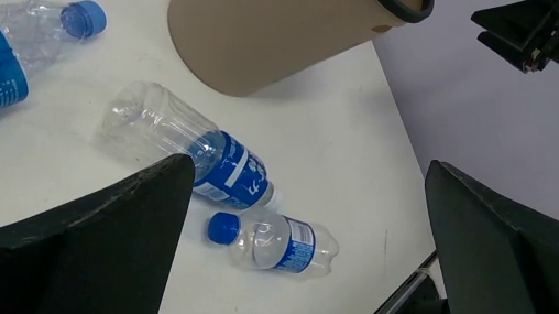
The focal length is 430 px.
**Question:** Turned a quarter turn clockwise, would the blue-capped bottle at column 20, row 38 sit above the label at column 298, row 255 in the picture? Return JSON.
**Answer:** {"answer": "yes"}

**Question:** With pixel x growing to the right, is the gripper's x-coordinate smaller or larger than the blue-capped bottle at column 20, row 38's in the camera image? Return JSON.
**Answer:** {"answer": "larger"}

**Question:** Scanning this photo from top to bottom, which of the blue-capped bottle at column 20, row 38 or the label at column 298, row 255 do you reach last? Return JSON.
**Answer:** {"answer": "the label"}

**Question:** If you slide a card upward over the picture from the bottom, which of the blue-capped bottle at column 20, row 38 or the label at column 298, row 255 disappears later? Return JSON.
**Answer:** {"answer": "the blue-capped bottle"}

